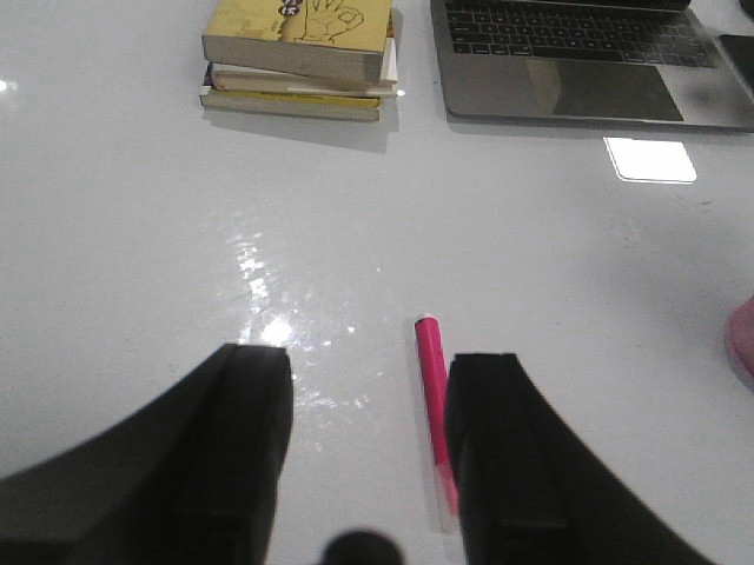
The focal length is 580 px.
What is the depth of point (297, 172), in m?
0.464
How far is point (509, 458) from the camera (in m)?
0.084
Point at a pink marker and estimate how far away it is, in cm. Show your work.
Position in the image: (428, 328)
Edge pixels: (425, 314), (453, 516)
Size in the image = √((453 - 425)² + (516 - 314)²) = 204 px
Real size ≈ 12.0 cm
Distance from the camera = focal length × real size / size in the image = 580 × 12.0 / 204 = 34.1 cm
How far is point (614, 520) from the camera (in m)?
0.072
